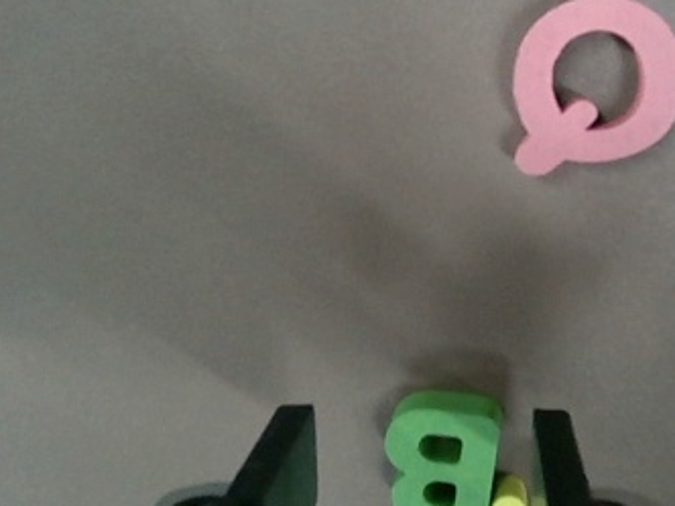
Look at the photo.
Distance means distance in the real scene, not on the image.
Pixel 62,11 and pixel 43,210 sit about 44 mm from each other.
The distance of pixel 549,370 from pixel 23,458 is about 130 mm.
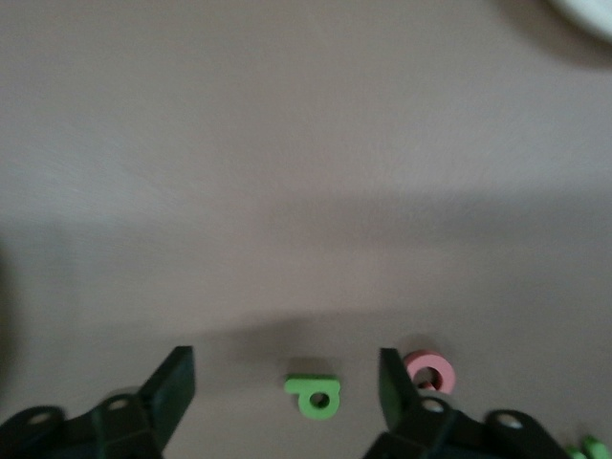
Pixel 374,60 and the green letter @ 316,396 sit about 196 mm from each other.
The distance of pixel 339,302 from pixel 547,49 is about 191 mm.
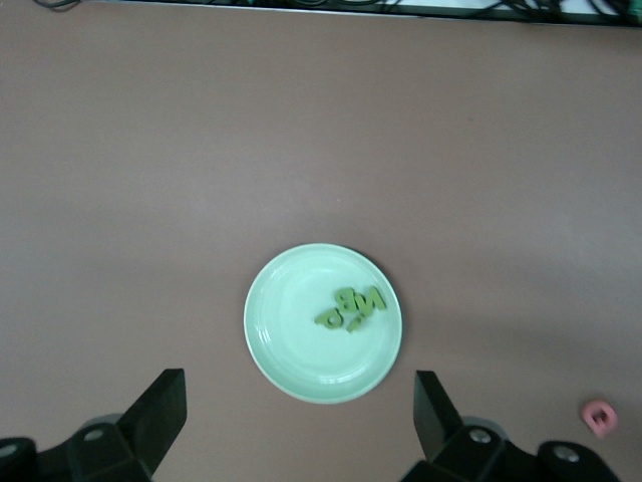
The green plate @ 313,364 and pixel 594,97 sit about 467 mm from each other.
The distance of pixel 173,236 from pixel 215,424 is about 267 mm.
